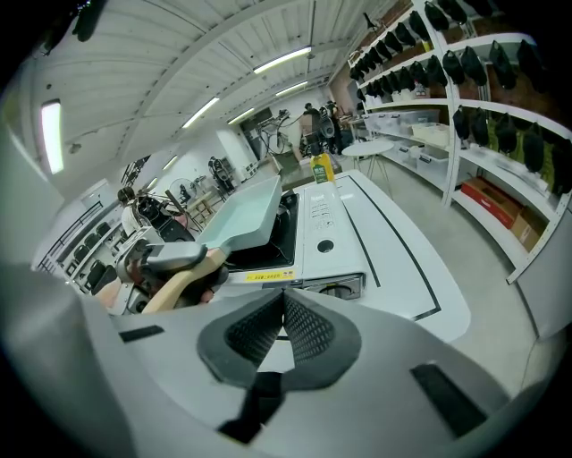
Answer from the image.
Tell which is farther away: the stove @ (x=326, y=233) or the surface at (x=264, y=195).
The surface at (x=264, y=195), it's more distant.
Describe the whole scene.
A gripper points at a white table holding a portable stove with a pale, shallow rectangular pan on it, and a yellow container stands behind. Shelves on the right hold rows of dark objects and some boxes. People and equipment can be seen further back in the brightly lit room.
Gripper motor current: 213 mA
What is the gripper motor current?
213 mA
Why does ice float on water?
Ice is less dense than liquid water because water expands when it freezes.
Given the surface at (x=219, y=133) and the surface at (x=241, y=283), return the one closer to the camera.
The surface at (x=241, y=283), by the look of it.
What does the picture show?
It shows a wide-angle view past a gripper of a portable stove and a pale pan on a white table in a workshop-like room.
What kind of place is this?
It looks like a workshop or lab with a curved white ceiling and storage shelves.
